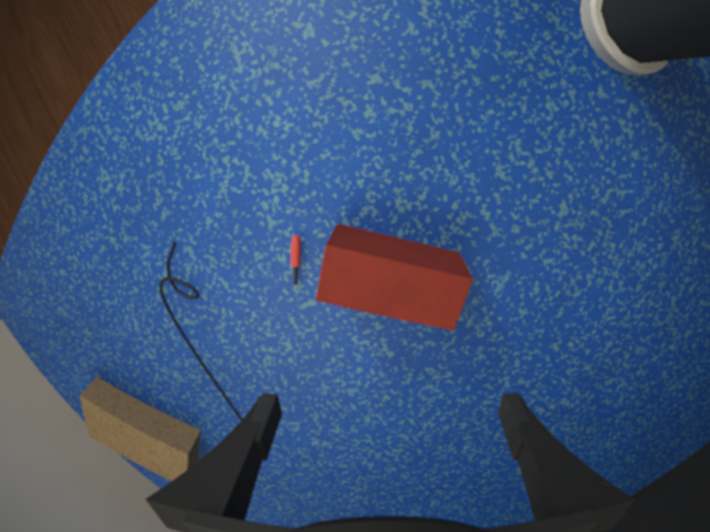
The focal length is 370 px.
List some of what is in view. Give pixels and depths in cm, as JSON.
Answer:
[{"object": "plug", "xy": [295, 256], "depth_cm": 29.4}, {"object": "block", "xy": [393, 277], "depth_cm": 24.1}, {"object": "box", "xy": [139, 430], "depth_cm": 35.8}]

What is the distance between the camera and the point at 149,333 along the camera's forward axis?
1.151 feet

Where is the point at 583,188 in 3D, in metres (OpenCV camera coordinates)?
(0.187, -0.065, 0.257)

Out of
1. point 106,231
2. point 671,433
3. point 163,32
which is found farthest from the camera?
point 671,433

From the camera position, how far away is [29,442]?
1.414 ft

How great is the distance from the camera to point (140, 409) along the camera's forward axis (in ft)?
1.260

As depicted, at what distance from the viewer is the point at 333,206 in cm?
28.4

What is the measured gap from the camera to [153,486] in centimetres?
60.6

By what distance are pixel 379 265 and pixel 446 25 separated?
0.601ft

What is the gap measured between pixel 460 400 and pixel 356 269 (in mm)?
199

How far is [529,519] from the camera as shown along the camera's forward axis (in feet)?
1.430

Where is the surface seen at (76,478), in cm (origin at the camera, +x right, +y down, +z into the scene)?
(-53.2, 39.4, 47.2)

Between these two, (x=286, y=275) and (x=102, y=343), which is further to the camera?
(x=102, y=343)

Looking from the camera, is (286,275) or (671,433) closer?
(286,275)

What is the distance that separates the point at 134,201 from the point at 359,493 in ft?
1.410

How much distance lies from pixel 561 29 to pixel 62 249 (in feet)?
1.734

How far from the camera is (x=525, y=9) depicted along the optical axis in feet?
0.691

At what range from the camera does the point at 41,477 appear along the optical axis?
0.411m
